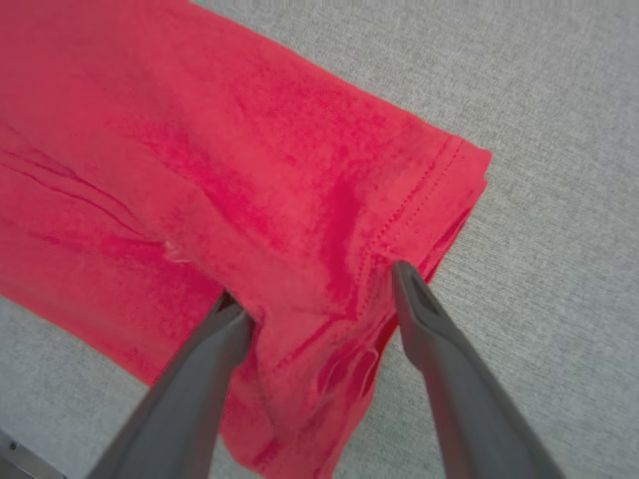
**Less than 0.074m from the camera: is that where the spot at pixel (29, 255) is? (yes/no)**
no

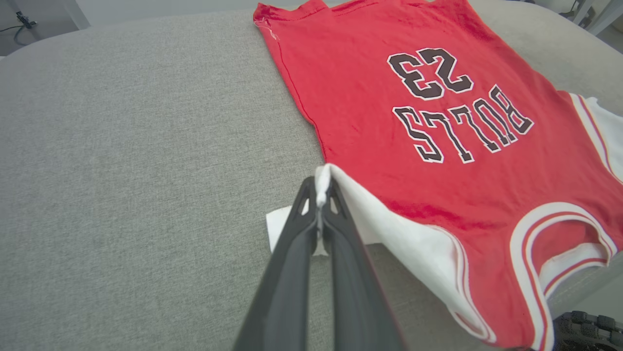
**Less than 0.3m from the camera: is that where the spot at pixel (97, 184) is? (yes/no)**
yes

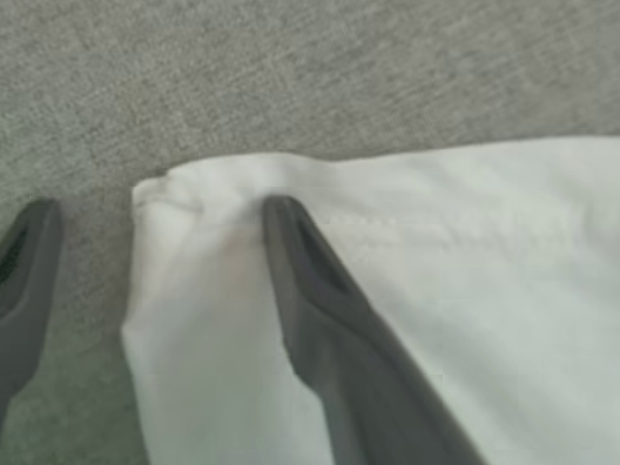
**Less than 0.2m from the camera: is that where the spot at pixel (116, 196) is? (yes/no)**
yes

